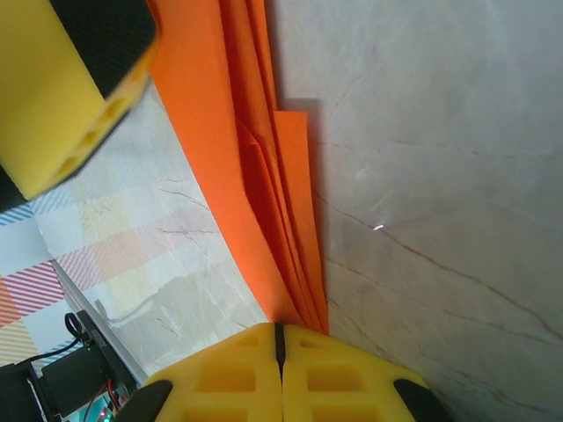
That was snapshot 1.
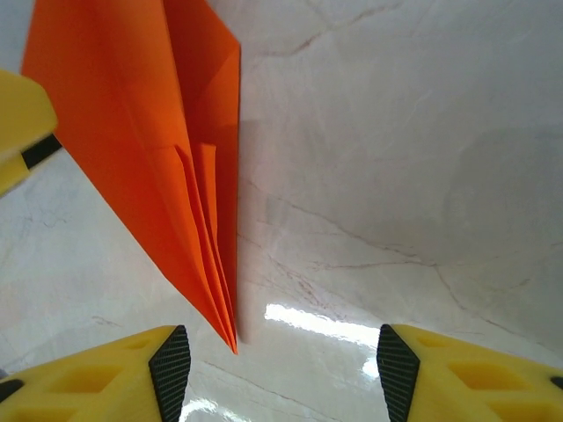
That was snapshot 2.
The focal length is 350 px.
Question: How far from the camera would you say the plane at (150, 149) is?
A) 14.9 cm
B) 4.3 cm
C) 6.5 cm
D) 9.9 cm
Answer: A

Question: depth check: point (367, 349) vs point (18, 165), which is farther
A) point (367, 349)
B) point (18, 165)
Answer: B

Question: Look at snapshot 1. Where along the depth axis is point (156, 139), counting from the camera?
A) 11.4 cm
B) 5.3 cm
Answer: A

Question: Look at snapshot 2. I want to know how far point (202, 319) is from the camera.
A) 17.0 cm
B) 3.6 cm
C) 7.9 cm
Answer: A

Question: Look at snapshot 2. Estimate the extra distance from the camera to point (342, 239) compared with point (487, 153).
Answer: 2.7 cm

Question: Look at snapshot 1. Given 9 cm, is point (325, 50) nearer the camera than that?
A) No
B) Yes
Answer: B

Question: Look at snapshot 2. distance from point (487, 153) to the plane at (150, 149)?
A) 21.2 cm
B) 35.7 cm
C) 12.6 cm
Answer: C

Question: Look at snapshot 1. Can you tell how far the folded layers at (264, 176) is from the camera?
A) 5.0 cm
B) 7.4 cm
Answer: B

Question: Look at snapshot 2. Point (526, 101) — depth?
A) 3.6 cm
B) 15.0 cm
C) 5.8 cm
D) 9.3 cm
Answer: D

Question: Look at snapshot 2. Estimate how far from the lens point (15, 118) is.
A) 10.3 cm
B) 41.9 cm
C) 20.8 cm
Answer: A

